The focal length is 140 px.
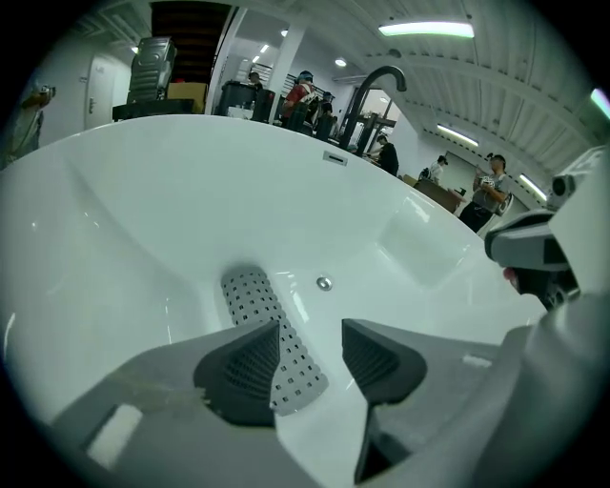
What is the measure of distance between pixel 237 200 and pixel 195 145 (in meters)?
0.156

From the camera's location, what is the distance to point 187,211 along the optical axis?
0.265 meters

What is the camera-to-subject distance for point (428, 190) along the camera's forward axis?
1203mm

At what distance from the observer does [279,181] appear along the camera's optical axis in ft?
1.187

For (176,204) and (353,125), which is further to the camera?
(353,125)

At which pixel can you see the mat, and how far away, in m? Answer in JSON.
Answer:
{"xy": [250, 296], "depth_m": 0.361}

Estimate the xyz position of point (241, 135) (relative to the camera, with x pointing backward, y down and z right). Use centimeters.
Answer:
(-25.0, -23.9, -14.2)

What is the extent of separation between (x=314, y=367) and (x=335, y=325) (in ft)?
0.672

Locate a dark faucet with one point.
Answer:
(361,93)

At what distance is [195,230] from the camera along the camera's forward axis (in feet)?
0.977

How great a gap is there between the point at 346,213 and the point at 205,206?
1.636ft

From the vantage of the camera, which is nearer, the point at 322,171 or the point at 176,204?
the point at 176,204

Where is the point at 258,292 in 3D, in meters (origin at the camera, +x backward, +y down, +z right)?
(-0.387, 0.131, -0.138)

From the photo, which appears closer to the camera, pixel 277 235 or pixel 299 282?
pixel 277 235

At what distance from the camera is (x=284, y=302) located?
0.464 m

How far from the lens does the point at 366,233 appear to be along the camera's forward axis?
76.2cm

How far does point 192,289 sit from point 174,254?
12.7cm

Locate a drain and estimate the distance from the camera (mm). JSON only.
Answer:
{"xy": [326, 284], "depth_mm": 575}

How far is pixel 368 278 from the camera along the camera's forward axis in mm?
669

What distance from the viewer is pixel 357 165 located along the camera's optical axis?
484 mm
